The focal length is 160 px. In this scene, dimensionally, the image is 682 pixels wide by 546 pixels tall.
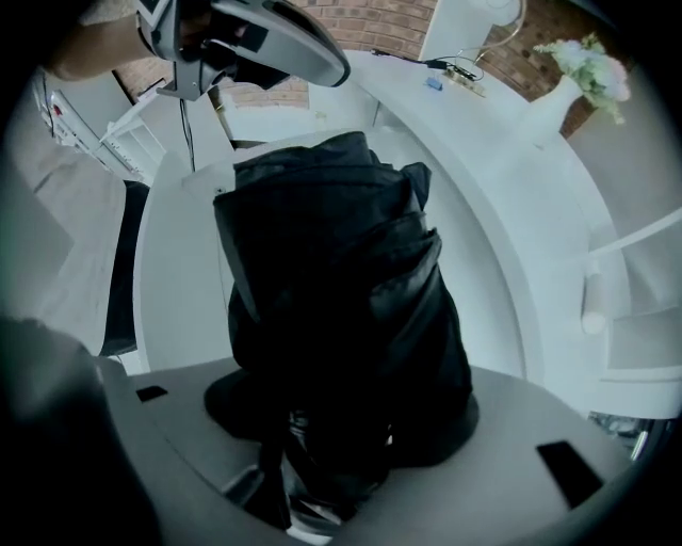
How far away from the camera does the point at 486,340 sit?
12.8cm

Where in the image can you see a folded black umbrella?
(330,278)

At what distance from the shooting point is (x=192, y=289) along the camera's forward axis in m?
0.123
